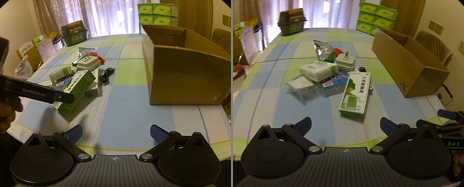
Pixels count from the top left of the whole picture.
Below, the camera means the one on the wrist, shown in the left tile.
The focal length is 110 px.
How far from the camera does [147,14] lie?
527 millimetres

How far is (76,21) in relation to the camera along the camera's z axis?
0.589 metres

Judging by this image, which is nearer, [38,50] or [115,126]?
[115,126]

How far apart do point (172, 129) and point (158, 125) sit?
0.030 m

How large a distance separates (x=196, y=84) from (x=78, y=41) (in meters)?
0.789

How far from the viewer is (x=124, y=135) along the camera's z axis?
7.44 inches

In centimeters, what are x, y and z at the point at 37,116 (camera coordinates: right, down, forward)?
(-21.7, 4.9, 24.8)

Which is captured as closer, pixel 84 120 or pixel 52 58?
pixel 84 120

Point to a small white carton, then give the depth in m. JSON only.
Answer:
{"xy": [92, 92], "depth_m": 0.262}

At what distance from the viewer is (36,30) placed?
1362mm

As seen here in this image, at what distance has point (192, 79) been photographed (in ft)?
0.528

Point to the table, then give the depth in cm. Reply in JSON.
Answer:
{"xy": [130, 103], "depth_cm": 24.1}

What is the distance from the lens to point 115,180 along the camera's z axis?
0.132ft

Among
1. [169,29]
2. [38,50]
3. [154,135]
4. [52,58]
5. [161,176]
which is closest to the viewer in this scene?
[161,176]

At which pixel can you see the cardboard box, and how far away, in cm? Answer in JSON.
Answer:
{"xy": [186, 77], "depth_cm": 16.2}

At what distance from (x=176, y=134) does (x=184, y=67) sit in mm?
127

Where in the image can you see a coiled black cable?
(106, 75)

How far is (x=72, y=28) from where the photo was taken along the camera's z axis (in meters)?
0.601

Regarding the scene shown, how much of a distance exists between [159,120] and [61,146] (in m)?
0.183

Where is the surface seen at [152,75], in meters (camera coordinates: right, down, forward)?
(0.068, -0.045, 0.186)

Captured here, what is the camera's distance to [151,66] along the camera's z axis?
7.32 inches
